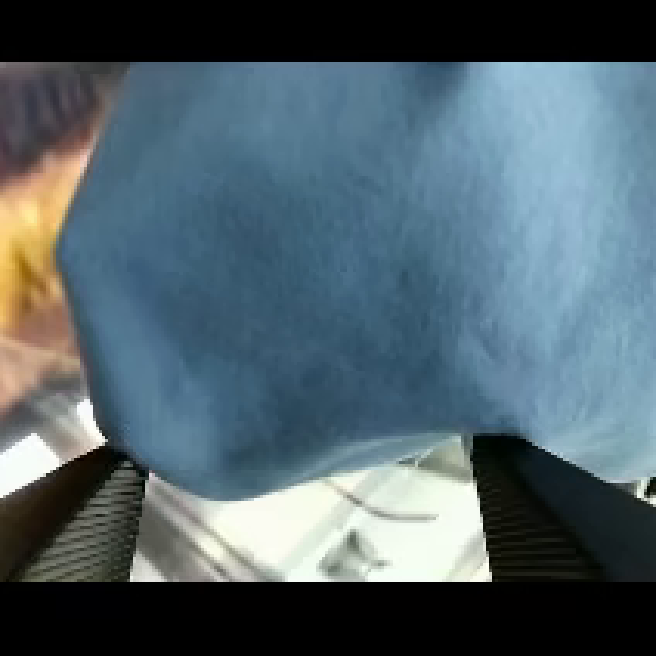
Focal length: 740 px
The distance between the lens and the point at <416, 561> is 35.9 centimetres.
Relative to the camera, the point at <379, 524> sits at a depth of 32.4 centimetres.
The camera's distance to the point at <410, 490> comes out to 33.3 centimetres.
The point at <345, 543> has a depth from the camera of 31.0 centimetres.
The point at <410, 490> and the point at <416, 561> are 4.8 centimetres apart.
The point at <341, 533> is at a depth of 30.6 centimetres.
The distance from the camera to the point at <357, 546> is 31.7 centimetres.
